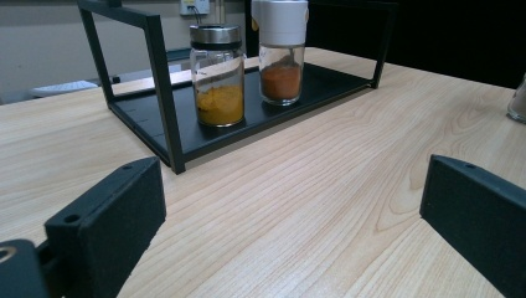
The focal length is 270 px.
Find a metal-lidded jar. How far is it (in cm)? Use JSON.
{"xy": [216, 55], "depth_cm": 29.9}
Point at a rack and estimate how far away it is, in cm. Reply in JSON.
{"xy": [139, 114], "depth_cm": 36.2}
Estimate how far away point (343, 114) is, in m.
0.413
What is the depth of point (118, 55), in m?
1.418
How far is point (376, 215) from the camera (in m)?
0.230
